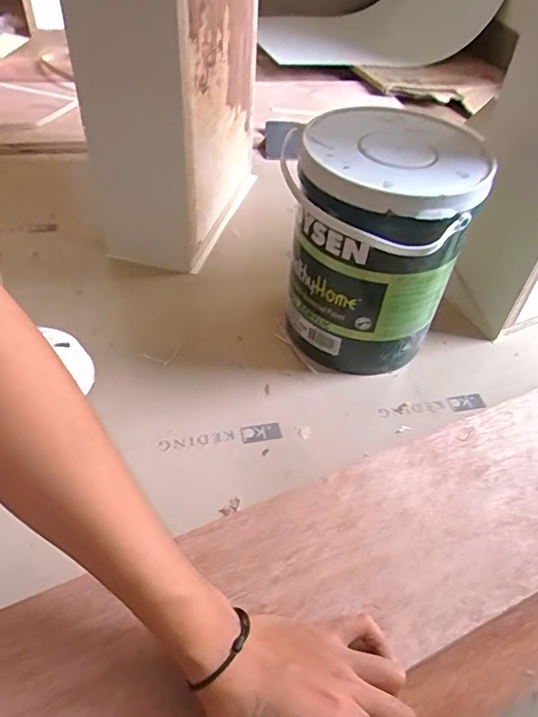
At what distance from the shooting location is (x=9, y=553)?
42.6 centimetres

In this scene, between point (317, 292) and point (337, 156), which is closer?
point (337, 156)

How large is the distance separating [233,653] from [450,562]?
0.18m

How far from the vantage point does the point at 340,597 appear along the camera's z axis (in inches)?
14.83

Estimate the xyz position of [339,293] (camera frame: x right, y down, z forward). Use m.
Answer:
(0.066, -0.061, 0.505)

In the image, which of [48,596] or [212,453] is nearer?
[48,596]

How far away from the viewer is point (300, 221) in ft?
1.64

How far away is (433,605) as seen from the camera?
1.237 ft

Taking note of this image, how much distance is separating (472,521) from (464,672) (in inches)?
4.16

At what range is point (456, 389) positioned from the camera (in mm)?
561

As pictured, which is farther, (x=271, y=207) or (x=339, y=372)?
(x=271, y=207)

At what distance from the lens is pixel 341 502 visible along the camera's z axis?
430mm

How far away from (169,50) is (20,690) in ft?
1.72

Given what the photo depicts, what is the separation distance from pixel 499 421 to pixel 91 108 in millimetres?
505

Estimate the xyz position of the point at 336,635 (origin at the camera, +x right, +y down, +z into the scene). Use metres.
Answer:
(0.043, 0.176, 0.341)

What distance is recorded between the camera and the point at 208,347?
0.59m

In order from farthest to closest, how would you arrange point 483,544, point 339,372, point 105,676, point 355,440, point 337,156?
point 339,372 → point 355,440 → point 337,156 → point 483,544 → point 105,676

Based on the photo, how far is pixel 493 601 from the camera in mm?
379

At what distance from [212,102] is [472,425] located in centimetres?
44.6

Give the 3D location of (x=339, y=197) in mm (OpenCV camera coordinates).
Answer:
(58, -132, 439)

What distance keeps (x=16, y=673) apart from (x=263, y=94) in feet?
3.31

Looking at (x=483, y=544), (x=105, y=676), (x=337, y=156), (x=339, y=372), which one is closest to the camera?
(x=105, y=676)

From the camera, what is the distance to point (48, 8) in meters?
1.18
